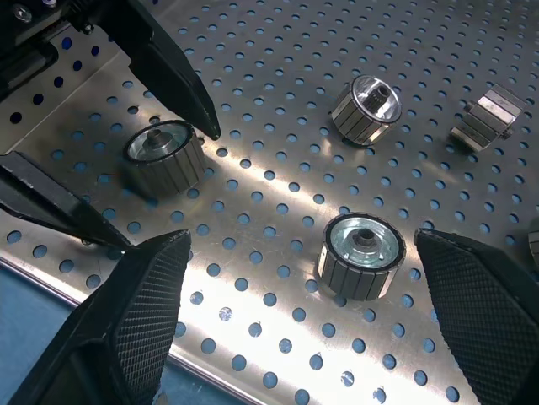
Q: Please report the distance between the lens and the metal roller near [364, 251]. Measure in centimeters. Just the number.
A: 15.2
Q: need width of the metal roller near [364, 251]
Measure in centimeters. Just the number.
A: 3.5
